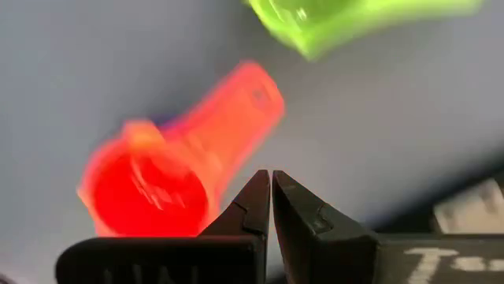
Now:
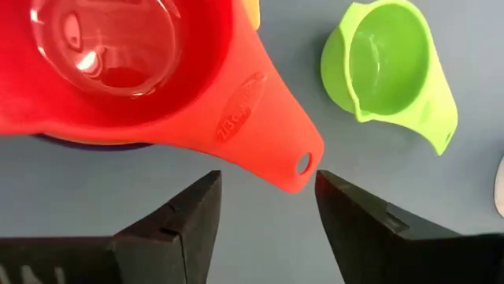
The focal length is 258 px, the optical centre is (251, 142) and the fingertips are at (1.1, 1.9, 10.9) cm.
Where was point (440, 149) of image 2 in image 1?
[467, 6]
